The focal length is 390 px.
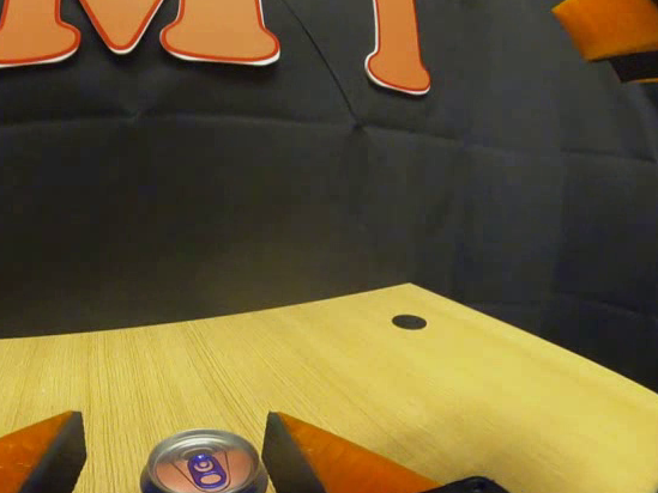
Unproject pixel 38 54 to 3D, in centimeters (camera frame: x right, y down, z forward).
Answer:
(-28.3, -25.2, 27.9)

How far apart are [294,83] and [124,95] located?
0.217m

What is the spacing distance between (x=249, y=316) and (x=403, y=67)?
49.6 cm

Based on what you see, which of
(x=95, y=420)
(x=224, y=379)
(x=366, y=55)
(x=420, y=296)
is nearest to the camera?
(x=95, y=420)

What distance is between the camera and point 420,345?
19.27 inches

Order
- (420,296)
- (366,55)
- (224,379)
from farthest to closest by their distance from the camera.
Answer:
(420,296) → (366,55) → (224,379)

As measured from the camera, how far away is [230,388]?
363mm

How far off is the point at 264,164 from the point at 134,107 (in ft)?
0.582

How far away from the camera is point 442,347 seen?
1.595 ft

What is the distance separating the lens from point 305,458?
0.110m

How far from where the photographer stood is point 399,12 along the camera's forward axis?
53.2 centimetres

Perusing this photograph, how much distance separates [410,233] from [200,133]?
15.28 inches

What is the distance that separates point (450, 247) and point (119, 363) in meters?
0.606

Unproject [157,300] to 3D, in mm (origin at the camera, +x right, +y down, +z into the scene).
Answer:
(-214, 80, 444)

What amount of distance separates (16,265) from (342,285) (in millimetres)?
462

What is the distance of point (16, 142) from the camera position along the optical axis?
0.296 m

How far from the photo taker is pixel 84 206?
35.9 cm

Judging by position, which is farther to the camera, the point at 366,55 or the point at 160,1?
the point at 366,55

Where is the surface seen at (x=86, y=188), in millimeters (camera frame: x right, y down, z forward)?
(-260, -78, 356)

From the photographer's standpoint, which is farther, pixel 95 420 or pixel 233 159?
pixel 233 159

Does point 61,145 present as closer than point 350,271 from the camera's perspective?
Yes

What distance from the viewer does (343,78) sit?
19.21 inches

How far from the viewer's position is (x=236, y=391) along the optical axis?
358 mm
